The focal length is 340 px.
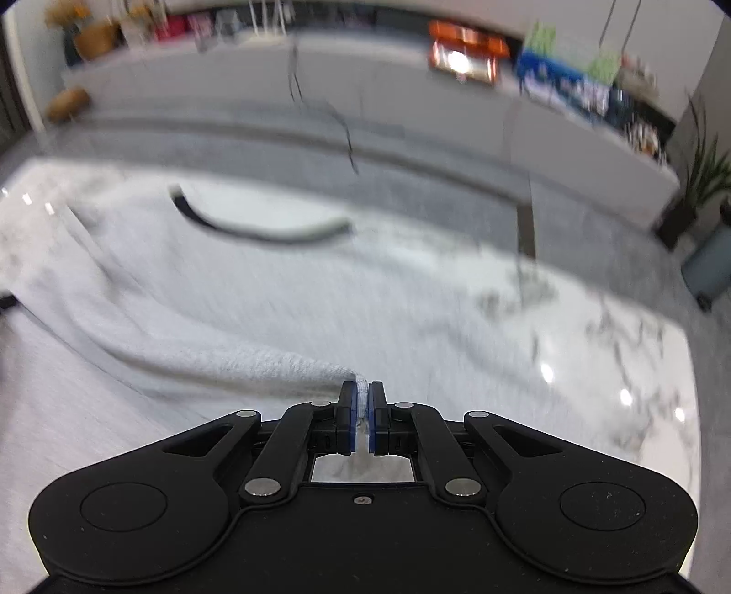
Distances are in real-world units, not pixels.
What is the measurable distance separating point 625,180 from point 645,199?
130 mm

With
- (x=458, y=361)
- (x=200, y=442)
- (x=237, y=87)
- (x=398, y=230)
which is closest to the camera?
(x=200, y=442)

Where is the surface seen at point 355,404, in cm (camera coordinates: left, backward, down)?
(0.3, -10.6, 3.0)

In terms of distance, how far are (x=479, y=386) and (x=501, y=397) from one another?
2.1cm

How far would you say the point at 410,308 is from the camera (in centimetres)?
25.9

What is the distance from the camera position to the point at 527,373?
0.802 feet

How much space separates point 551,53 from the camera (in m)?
0.838

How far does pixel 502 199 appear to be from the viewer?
0.987m

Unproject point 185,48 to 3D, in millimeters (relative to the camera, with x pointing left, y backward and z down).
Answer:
(757, -986, -1099)

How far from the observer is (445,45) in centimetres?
89.0

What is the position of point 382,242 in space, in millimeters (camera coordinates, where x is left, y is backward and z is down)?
(-16, -304, -60)

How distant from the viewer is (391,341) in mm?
242

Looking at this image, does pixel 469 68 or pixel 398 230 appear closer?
pixel 398 230

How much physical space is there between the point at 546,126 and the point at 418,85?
45.6cm

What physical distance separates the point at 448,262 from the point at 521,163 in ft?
3.389

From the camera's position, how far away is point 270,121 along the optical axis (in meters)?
1.111

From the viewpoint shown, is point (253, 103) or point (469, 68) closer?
point (469, 68)

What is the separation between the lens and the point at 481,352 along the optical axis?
0.800ft

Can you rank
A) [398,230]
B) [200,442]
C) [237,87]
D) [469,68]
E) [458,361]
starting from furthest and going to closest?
[237,87] > [469,68] > [398,230] > [458,361] > [200,442]

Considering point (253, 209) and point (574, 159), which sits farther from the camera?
point (574, 159)

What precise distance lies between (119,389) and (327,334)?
0.156 metres

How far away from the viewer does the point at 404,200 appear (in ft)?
3.038

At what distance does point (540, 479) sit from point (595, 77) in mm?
1430
